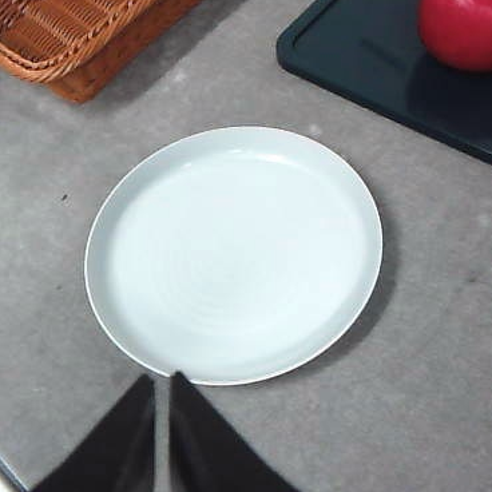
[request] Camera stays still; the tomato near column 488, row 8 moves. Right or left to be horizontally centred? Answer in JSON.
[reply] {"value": "left"}
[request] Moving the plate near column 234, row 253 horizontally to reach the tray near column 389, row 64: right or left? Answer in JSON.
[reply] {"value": "right"}
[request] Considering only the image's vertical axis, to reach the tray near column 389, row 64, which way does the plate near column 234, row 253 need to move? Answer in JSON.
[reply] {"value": "up"}
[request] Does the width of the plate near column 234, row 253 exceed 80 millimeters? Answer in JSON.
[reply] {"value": true}
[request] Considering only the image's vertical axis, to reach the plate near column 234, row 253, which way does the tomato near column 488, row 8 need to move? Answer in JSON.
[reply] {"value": "down"}
